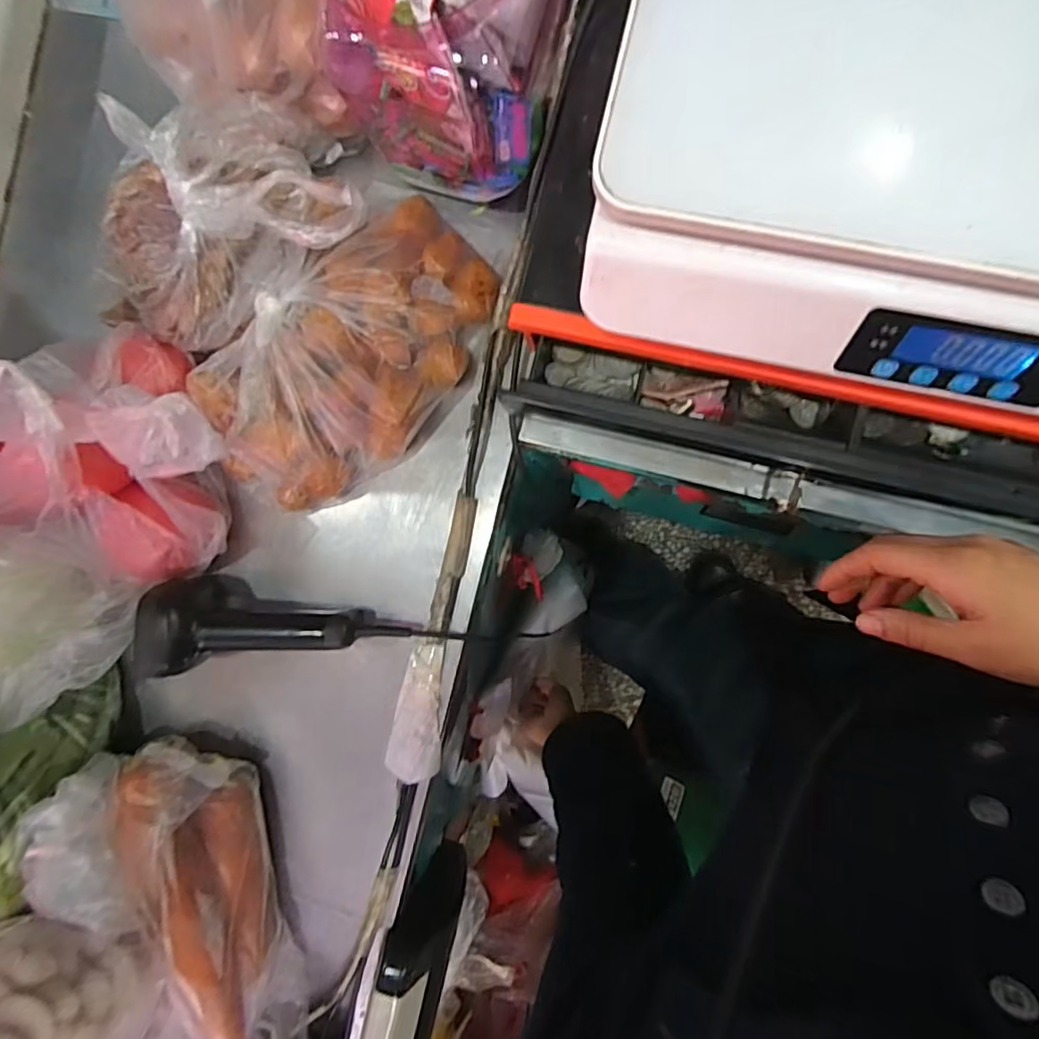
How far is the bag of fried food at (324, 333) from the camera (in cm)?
43.7
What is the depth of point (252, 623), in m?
0.408
